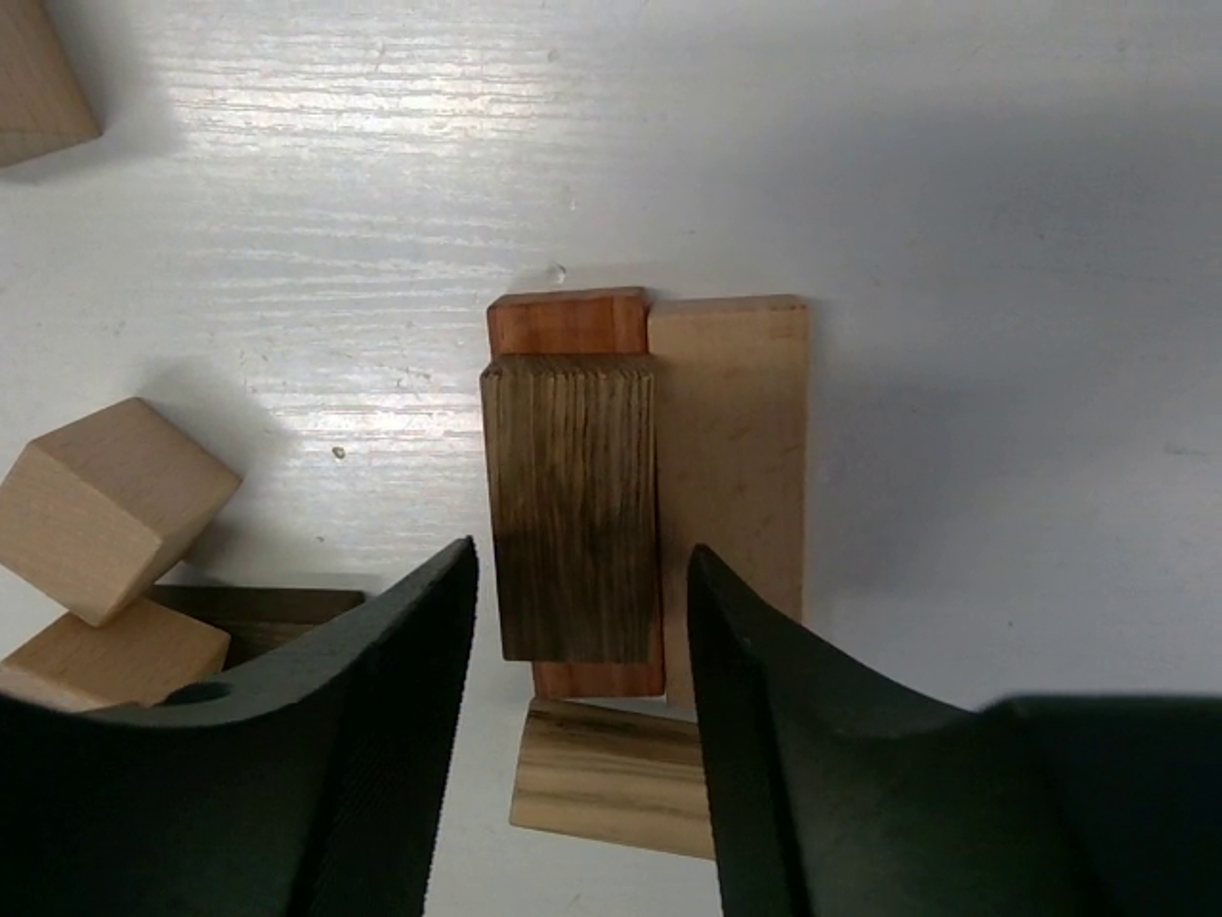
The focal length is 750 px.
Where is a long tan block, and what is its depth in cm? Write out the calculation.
Position in the image: (604, 774)
Edge pixels: (610, 841), (632, 715)
Size in the image = √((632 − 610)² + (841 − 715)²) = 128 px
Real size ≈ 3.1 cm
Depth = focal length × real size ÷ size in the image = 750 × 3.1 ÷ 128 = 18.2 cm
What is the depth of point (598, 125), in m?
0.138
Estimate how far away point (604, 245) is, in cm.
14.6
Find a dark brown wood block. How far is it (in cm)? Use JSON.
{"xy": [566, 419], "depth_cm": 12.6}
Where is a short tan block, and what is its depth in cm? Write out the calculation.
Position in the image: (107, 497)
Edge pixels: (38, 587), (167, 421)
Size in the image = √((167 − 38)² + (587 − 421)²) = 210 px
Real size ≈ 4.1 cm
Depth = focal length × real size ÷ size in the image = 750 × 4.1 ÷ 210 = 14.6 cm
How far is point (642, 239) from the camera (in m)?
0.145
